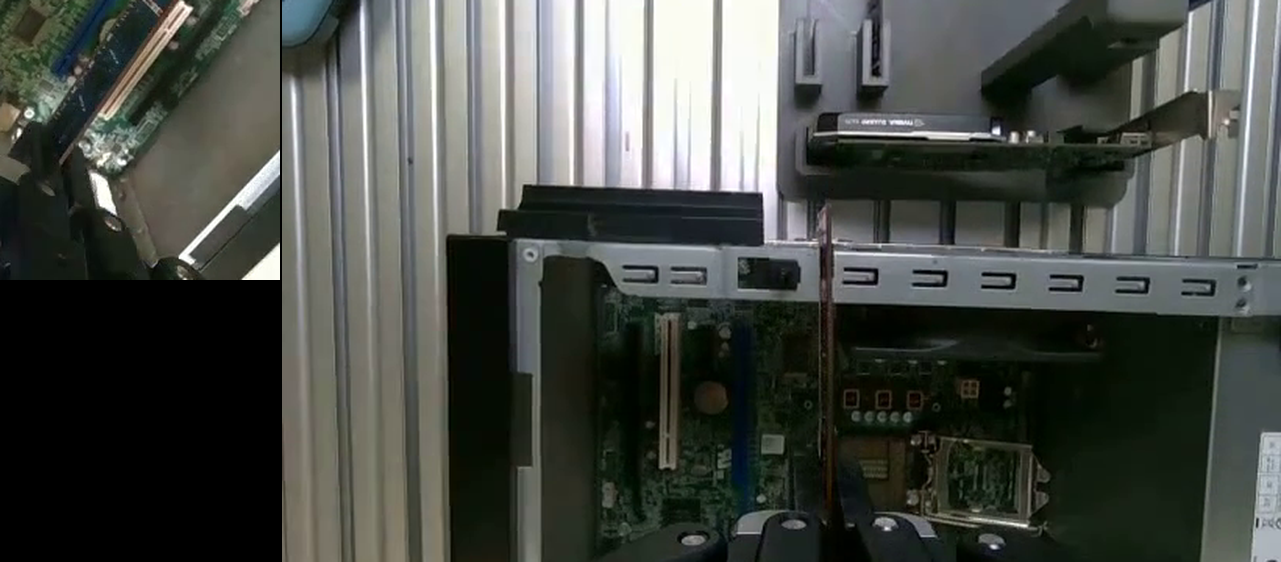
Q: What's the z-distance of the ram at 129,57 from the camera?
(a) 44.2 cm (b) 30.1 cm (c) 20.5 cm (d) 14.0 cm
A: (d) 14.0 cm
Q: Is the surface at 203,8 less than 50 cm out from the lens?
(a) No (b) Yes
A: (b) Yes
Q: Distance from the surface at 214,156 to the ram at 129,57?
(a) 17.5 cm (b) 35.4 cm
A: (a) 17.5 cm
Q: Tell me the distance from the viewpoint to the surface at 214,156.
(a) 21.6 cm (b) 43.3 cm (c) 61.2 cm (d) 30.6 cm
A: (d) 30.6 cm
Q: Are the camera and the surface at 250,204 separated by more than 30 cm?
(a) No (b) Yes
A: (a) No
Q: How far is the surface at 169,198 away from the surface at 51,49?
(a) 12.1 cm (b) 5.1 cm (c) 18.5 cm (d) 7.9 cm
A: (a) 12.1 cm
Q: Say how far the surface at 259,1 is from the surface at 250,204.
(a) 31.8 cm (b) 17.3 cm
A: (b) 17.3 cm
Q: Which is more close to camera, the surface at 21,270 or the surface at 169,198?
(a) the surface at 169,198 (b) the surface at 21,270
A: (b) the surface at 21,270
